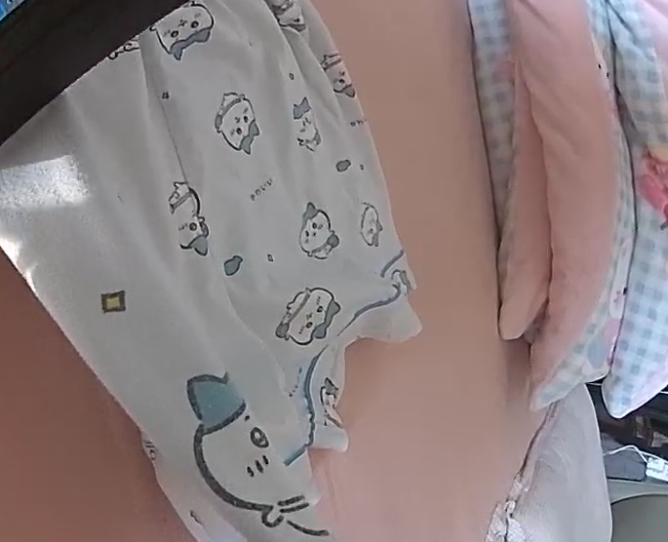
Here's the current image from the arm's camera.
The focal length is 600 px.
If I'm looking through this camera, how far away is the surface at (515, 4), in cm? Tell me briefly.
=> The camera is 76 cm from the surface at (515, 4).
Camera distance of the shorts seen at (239, 212), in cm? Tell me briefly.
=> The shorts seen at (239, 212) sits about 32 cm away.
Please report the distance between the lens and the surface at (350, 361). [cm] Tell me briefly.
=> Close to 42 cm.
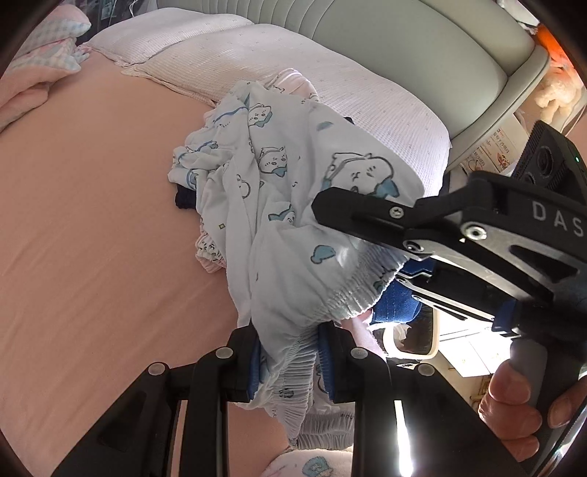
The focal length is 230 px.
If I'm looking through this camera, how far away is the surface at (334, 105), in cm? Tell me briefly.
=> The camera is 30 cm from the surface at (334, 105).
Camera distance of the surface at (385, 67), in cm? Tell me briefly.
=> The surface at (385, 67) sits about 39 cm away.
Please report the distance between the lens and the surface at (131, 360). [cm] Tell me briefly.
=> Close to 15 cm.
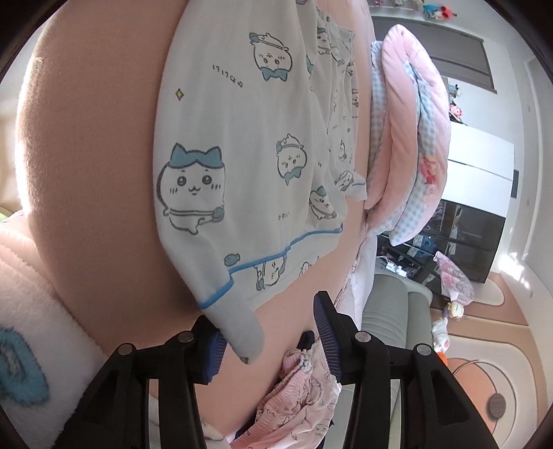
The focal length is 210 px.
If I'm looking through this camera, how far away is the crumpled pink printed garment seen at (303, 390), in cm? Tell me briefly.
=> The camera is 25 cm from the crumpled pink printed garment seen at (303, 390).
Camera distance of the grey cushioned seat seen at (390, 310), in cm? Tell me briefly.
=> The grey cushioned seat seen at (390, 310) sits about 111 cm away.
Please report the distance between the lens and the surface at (399, 162). [cm] Tell me briefly.
=> Close to 62 cm.
